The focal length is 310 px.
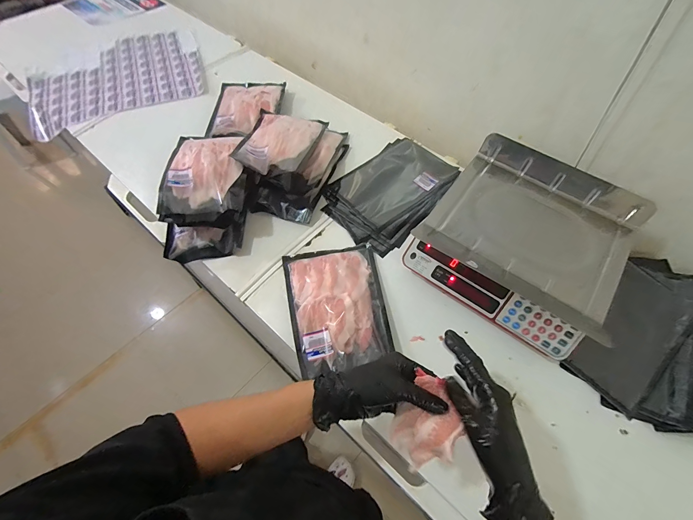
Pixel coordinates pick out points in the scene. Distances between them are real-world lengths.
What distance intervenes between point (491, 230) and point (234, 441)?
552mm

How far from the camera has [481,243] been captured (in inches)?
23.58

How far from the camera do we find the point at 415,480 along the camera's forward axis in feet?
1.732

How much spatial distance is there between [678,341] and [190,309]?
1851mm

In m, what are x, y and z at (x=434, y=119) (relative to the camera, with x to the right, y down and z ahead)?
(0.254, -0.402, 0.901)

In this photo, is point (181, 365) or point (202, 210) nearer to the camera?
point (202, 210)

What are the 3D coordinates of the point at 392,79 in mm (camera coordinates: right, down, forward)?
(136, -534, 930)

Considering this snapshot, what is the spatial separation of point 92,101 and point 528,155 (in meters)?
1.249

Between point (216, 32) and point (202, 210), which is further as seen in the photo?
point (216, 32)

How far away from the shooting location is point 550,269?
579mm

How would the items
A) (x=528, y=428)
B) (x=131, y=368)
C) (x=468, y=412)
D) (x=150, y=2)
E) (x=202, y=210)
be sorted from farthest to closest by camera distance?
(x=131, y=368)
(x=150, y=2)
(x=202, y=210)
(x=528, y=428)
(x=468, y=412)

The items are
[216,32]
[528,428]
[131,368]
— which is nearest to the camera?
[528,428]

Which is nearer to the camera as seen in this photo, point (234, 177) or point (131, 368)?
point (234, 177)

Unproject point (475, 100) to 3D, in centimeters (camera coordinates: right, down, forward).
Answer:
(32.8, -40.4, 79.8)

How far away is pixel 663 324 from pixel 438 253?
0.467 m

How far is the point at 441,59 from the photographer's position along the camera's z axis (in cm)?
80.0

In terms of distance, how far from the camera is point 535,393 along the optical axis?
22.67 inches

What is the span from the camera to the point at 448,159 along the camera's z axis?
866 millimetres

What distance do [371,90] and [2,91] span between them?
7.631 feet

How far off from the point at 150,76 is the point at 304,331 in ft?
3.386

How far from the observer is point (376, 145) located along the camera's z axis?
892 millimetres

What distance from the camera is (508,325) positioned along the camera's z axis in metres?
0.598

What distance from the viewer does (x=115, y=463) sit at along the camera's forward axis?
0.976ft
